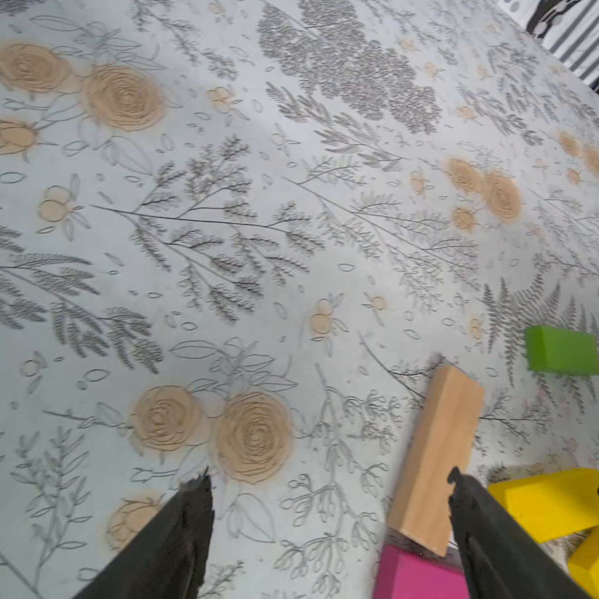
How far must the end effector move forward until its tips are level with the green block @ column 561, row 351?
(A) 14.0 centimetres (B) 29.3 centimetres (C) 128.1 centimetres (D) 61.3 centimetres
(A)

What is the distance between the camera and the pink block @ column 410, row 577?
(A) 32.1 centimetres (B) 15.9 centimetres (C) 130.6 centimetres (D) 64.8 centimetres
(B)

how much to nudge the hand left or right for the green block @ column 561, row 351
(A) left by 17.3 centimetres (B) right by 17.3 centimetres
(B)

Which way should I jog the tool to line it up with the pink block @ column 410, row 577, left or right?
(A) right (B) left
(A)

which way to nudge the arm for the yellow block @ column 555, row 503, left or right
(A) left (B) right
(B)

How far ahead along the tool axis is the yellow block @ column 555, row 503 from the TCP?
(A) 7.1 centimetres (B) 3.3 centimetres
(A)

How far vertically does the pink block @ column 410, row 577 sit from the gripper's forward line, in the gripper's own frame?
(A) down by 9.3 centimetres (B) up by 9.3 centimetres
(A)

